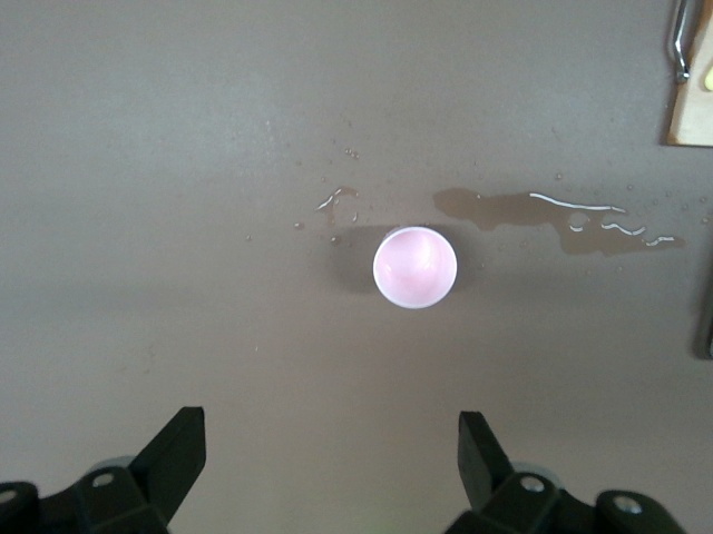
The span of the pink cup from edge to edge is 0.080 m.
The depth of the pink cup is 0.437 m.
